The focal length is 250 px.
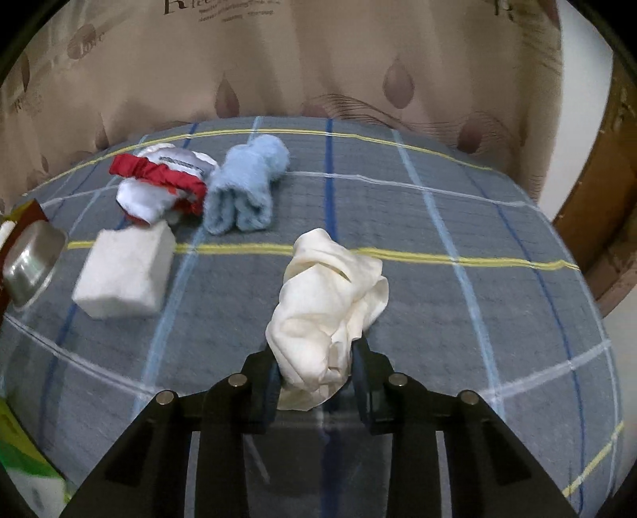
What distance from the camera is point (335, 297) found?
95 mm

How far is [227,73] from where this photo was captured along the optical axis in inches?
10.20

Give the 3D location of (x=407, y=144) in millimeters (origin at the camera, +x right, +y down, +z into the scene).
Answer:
(137, -190, 317)

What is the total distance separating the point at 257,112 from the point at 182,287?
1.005 feet

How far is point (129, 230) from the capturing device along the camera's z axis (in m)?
0.143

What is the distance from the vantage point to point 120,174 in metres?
0.152

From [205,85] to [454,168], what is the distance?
40.0cm

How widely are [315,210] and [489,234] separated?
0.583 ft

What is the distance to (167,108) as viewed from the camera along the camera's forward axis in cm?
28.6

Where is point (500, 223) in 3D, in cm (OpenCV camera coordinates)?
(20.8, -5.3, 21.7)

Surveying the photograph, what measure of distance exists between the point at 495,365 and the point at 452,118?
1.294 ft

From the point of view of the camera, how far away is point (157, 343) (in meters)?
0.121

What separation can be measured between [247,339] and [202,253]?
0.080m

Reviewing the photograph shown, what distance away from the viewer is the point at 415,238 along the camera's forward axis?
7.56 inches

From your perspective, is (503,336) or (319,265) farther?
(503,336)

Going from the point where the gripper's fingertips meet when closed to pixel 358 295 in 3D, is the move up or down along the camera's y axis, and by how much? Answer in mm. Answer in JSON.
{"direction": "up", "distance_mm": 26}

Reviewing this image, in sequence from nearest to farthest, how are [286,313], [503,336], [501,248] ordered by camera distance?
[286,313]
[503,336]
[501,248]

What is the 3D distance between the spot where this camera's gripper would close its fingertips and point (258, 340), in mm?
34

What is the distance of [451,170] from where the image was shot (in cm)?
28.8

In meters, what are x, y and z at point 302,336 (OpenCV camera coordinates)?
(-0.005, 0.023, 0.084)

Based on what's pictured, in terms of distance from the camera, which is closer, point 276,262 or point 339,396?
point 339,396

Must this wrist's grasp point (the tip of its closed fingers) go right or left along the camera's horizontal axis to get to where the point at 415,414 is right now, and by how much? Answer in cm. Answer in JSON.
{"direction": "right", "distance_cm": 2.7}

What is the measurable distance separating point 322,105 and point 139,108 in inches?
12.74

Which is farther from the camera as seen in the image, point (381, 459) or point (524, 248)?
point (524, 248)

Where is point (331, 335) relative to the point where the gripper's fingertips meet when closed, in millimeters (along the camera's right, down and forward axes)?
(4, -12, -38)

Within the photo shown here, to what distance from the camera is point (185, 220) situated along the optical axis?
0.191m

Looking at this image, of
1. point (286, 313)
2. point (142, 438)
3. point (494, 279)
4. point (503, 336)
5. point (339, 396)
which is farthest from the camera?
point (494, 279)
